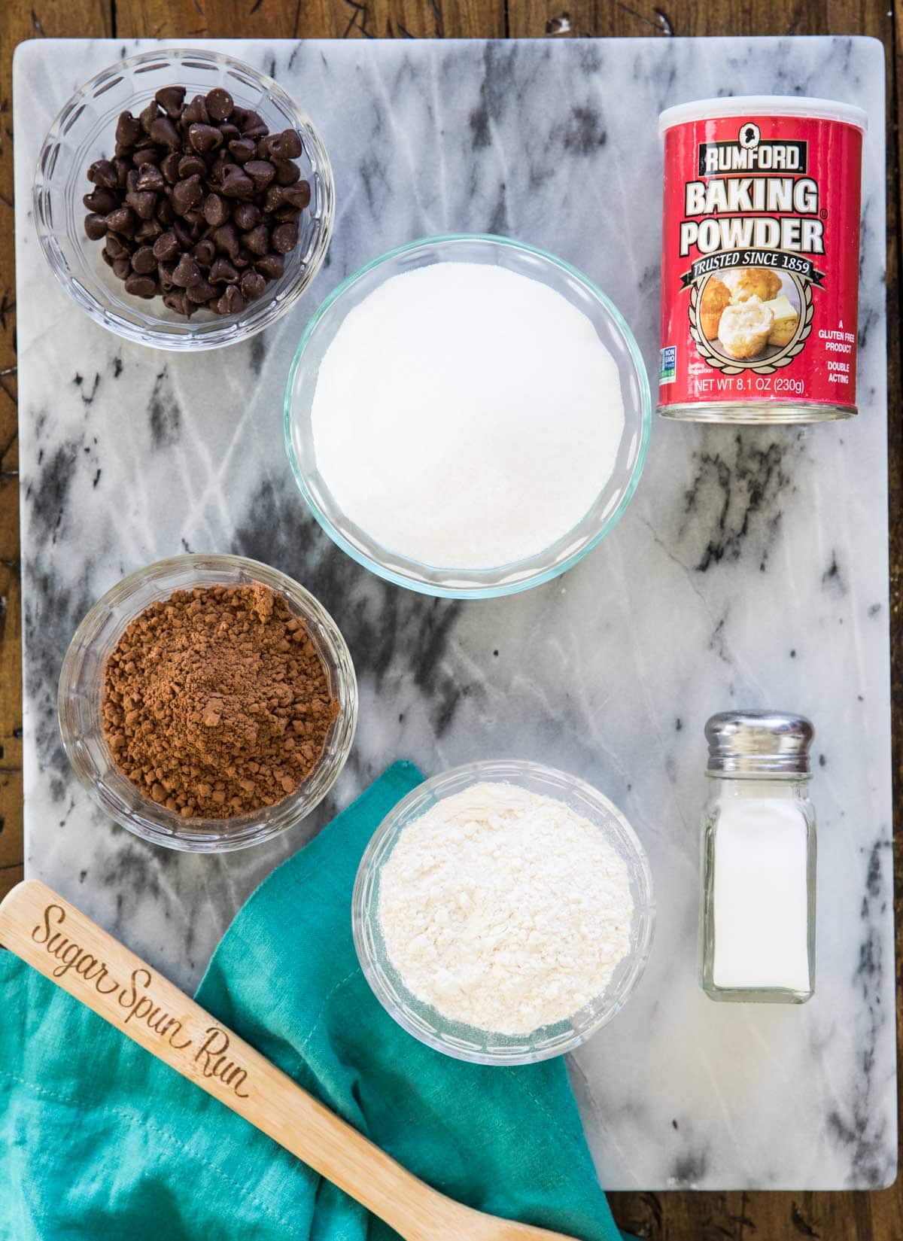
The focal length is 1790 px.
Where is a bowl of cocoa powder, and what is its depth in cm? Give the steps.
Pixel: (208, 701)
Edges: (63, 736), (354, 669)
Size in the image = sqrt((354 - 63)^2 + (736 - 669)^2) = 299 px
Actual size ≈ 10.4 cm
Distance from the camera = focal length * actual size / size in the image = 1790 * 10.4 / 299 = 62.3 cm
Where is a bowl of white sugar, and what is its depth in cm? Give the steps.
Pixel: (466, 416)
Edges: (285, 428), (650, 403)
Size in the image = sqrt((650 - 285)^2 + (428 - 403)^2) = 366 px
Actual size ≈ 12.5 cm
Distance from the camera = focal length * actual size / size in the image = 1790 * 12.5 / 366 = 61.1 cm
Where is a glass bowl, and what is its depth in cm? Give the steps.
Pixel: (606, 497)
Edges: (323, 527), (615, 308)
Size in the image = sqrt((615 - 323)^2 + (527 - 308)^2) = 365 px
Actual size ≈ 12.9 cm
Distance from the camera = focal length * actual size / size in the image = 1790 * 12.9 / 365 = 63.3 cm
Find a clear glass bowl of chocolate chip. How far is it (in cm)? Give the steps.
Pixel: (183, 200)
Edges: (86, 86), (281, 314)
Size in the image = sqrt((281 - 86)^2 + (314 - 86)^2) = 300 px
Actual size ≈ 10.4 cm
Distance from the camera = focal length * actual size / size in the image = 1790 * 10.4 / 300 = 62.1 cm
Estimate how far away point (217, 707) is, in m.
0.600
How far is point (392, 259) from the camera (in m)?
0.631
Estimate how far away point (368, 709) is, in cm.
65.2
